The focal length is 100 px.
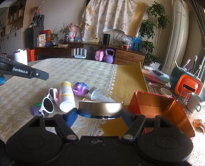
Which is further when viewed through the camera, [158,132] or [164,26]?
[164,26]

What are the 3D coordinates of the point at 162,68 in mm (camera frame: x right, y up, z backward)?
(1092, 275, -1478)

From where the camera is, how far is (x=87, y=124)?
0.745 ft

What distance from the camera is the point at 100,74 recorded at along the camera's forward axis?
0.50 m

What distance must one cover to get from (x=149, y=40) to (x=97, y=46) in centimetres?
104.3

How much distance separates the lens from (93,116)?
0.11 metres

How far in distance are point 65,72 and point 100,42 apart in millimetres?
1548

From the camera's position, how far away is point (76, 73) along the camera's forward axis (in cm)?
47.9

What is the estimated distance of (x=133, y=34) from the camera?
1.50m

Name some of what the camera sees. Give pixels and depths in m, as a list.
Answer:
- white-and-yellow bottle [66, 96]: 0.246 m
- open red box [161, 110]: 0.303 m
- round gold tin [100, 108]: 0.112 m
- small lid [165, 92]: 0.418 m
- purple toy [80, 89]: 0.297 m
- yellow mat [128, 79]: 0.495 m

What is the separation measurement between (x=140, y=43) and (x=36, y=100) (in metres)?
1.87

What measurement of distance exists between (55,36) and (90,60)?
195.3 centimetres

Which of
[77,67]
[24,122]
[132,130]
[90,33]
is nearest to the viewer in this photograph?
[132,130]

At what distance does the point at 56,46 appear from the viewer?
177.8cm

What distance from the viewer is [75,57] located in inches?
70.44

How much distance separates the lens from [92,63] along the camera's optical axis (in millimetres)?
634

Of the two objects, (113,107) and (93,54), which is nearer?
(113,107)

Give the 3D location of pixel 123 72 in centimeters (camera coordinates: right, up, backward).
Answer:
(13.0, 6.9, -57.7)
